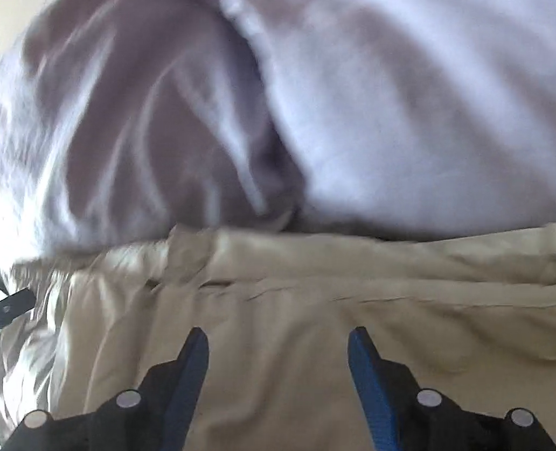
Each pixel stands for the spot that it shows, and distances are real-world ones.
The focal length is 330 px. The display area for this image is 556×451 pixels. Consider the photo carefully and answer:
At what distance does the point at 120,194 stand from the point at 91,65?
98 mm

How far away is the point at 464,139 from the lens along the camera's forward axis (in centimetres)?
12.3

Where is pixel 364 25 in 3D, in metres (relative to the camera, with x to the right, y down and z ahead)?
(0.037, -0.087, 0.121)

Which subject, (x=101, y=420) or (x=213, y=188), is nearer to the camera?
(x=101, y=420)

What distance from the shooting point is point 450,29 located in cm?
9.9

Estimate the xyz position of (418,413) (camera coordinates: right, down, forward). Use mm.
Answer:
(35, 45, 66)

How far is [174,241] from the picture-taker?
0.237 metres

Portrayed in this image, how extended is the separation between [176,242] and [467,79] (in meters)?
0.212

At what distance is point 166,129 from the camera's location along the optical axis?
205mm

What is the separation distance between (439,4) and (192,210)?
0.198m

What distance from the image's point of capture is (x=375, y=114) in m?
0.136

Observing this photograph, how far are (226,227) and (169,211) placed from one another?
1.72 inches

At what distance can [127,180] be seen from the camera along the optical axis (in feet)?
0.720

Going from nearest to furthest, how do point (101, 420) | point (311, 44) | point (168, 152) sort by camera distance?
1. point (101, 420)
2. point (311, 44)
3. point (168, 152)

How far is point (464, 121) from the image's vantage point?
0.117 metres

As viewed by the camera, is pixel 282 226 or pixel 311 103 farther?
pixel 282 226

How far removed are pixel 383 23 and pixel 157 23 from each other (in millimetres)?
137

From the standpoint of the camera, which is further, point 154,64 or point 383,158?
point 154,64

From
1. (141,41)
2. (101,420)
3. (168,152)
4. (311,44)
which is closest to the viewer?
(101,420)

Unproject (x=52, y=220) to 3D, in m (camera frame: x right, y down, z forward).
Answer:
(-0.198, -0.009, 0.243)

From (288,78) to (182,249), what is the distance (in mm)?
147

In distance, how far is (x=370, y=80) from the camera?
0.132 meters

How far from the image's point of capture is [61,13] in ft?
0.485
